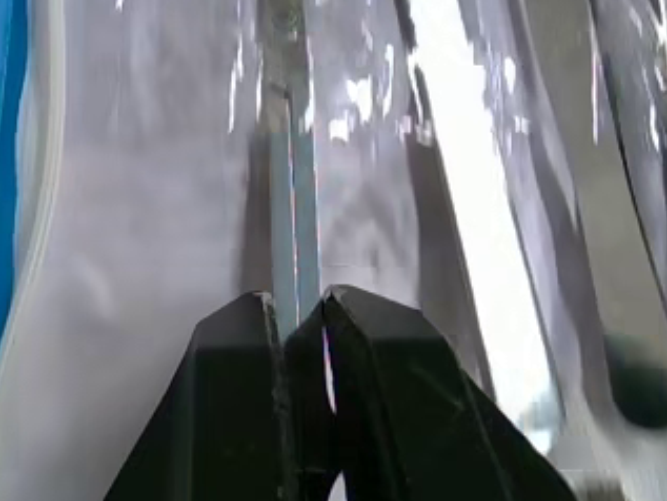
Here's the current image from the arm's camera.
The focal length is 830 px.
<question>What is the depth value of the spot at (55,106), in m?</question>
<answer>Approx. 0.123 m.</answer>
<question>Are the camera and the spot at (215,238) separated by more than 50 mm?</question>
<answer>Yes.</answer>
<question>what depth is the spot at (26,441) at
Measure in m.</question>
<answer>Approx. 0.109 m.</answer>
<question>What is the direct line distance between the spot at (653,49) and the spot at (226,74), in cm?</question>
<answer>Approx. 6.7 cm.</answer>
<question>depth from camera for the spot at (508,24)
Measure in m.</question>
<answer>Approx. 0.137 m.</answer>
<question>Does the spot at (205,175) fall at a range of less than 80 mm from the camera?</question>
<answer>No.</answer>
